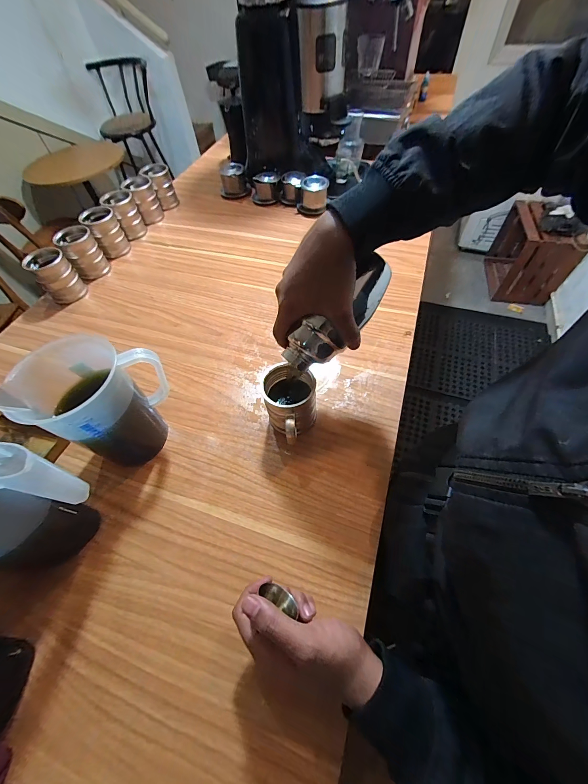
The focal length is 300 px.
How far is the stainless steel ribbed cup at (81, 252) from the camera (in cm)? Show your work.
Opposite edges: (63, 228), (104, 276)
Actual size ≈ 14.4 cm
Size in the image = √((104 - 63)² + (276 - 228)²) = 63 px
Distance from the camera = focal length × actual size / size in the image = 300 × 14.4 / 63 = 68.6 cm
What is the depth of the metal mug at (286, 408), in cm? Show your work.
Opposite edges: (288, 364), (288, 443)
Actual size ≈ 11.3 cm
Size in the image = 443 - 364 = 79 px
Distance from the camera = focal length × actual size / size in the image = 300 × 11.3 / 79 = 42.9 cm
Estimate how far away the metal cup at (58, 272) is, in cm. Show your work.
Opposite edges: (34, 251), (79, 300)
Actual size ≈ 14.4 cm
Size in the image = √((79 - 34)² + (300 - 251)²) = 67 px
Distance from the camera = focal length × actual size / size in the image = 300 × 14.4 / 67 = 64.5 cm
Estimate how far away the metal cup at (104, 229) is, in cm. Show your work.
Opposite edges: (89, 208), (125, 255)
Actual size ≈ 14.5 cm
Size in the image = √((125 - 89)² + (255 - 208)²) = 59 px
Distance from the camera = focal length × actual size / size in the image = 300 × 14.5 / 59 = 73.7 cm
